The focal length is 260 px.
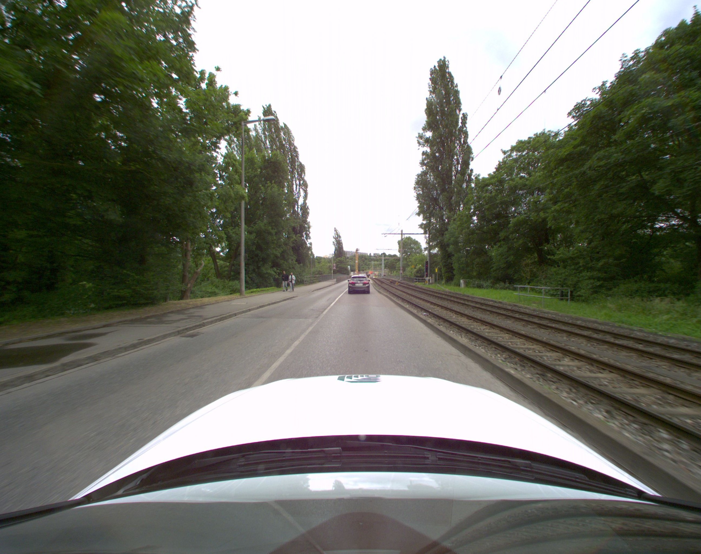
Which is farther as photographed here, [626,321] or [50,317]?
[626,321]

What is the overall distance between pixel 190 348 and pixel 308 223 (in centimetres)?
4258

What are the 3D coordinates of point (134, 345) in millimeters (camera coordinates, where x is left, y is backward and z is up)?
(4799, -5702, -1509)

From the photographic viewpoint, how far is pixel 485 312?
12.9m

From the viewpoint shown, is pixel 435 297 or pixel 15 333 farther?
pixel 435 297

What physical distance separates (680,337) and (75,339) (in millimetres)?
16149

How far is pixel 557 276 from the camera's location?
18.6 meters

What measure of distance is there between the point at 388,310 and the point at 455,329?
3024mm

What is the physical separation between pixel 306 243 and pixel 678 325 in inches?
1627

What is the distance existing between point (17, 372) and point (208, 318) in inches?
188

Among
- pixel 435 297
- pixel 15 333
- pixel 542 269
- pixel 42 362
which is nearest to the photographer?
pixel 42 362

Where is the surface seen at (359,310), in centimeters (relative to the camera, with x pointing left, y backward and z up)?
(-17, -1130, -151)

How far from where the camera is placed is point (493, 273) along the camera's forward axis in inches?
1094

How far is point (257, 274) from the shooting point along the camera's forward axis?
28092 mm

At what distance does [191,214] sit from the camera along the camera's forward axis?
848 cm

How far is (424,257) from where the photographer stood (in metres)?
51.9

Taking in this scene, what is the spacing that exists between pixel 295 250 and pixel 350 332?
39.0m

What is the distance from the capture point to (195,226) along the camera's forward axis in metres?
8.86

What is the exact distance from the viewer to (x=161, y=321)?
808 centimetres

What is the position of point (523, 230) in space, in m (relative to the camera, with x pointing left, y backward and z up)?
(-13.16, -20.56, 3.45)

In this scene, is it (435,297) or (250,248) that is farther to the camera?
(250,248)

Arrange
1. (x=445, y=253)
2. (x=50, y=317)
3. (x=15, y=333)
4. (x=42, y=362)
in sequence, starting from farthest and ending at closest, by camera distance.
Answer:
1. (x=445, y=253)
2. (x=50, y=317)
3. (x=15, y=333)
4. (x=42, y=362)

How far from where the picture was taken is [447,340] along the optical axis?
5975 millimetres
